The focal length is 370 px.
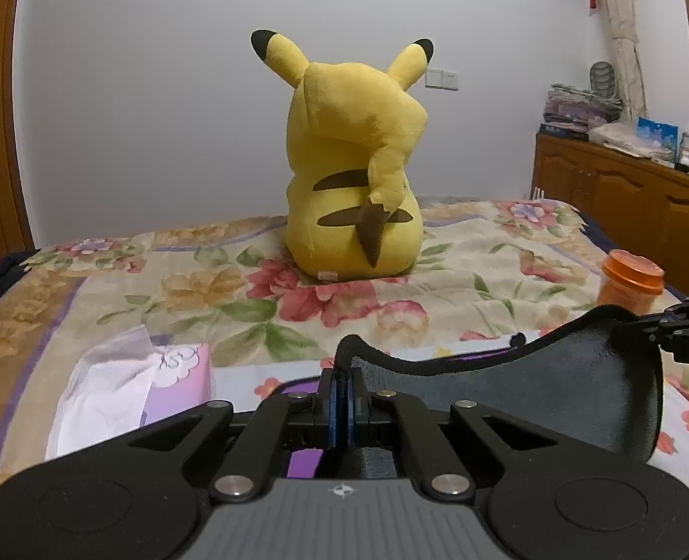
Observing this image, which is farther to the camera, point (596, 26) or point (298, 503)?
point (596, 26)

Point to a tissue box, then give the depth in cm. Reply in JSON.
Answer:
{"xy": [144, 385], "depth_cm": 24.3}

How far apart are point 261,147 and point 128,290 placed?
105.4cm

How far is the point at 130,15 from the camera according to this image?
1.020m

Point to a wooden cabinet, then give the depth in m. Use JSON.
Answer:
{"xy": [637, 202], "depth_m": 1.110}

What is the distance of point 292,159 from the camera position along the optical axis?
61.6cm

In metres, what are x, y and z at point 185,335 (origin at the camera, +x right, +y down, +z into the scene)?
(-0.213, 0.073, 0.456)

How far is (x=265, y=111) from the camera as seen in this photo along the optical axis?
1.372 meters

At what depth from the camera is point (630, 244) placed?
118.2cm

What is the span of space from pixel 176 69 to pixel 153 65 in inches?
4.17

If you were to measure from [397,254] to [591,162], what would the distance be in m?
1.373

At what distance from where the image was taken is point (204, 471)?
2.71 inches

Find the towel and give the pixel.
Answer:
[514,394]

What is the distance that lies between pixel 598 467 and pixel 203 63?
1608mm

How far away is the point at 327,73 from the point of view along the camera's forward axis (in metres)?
0.472

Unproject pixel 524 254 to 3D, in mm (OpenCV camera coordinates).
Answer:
(382, -56, 712)

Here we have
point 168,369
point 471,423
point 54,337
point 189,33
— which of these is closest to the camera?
point 471,423

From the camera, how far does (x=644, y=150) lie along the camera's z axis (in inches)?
41.22

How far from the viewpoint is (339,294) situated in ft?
1.783

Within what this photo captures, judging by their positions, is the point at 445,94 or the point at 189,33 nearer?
the point at 189,33

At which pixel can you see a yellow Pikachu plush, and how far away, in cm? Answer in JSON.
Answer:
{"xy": [356, 172], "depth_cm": 54.8}
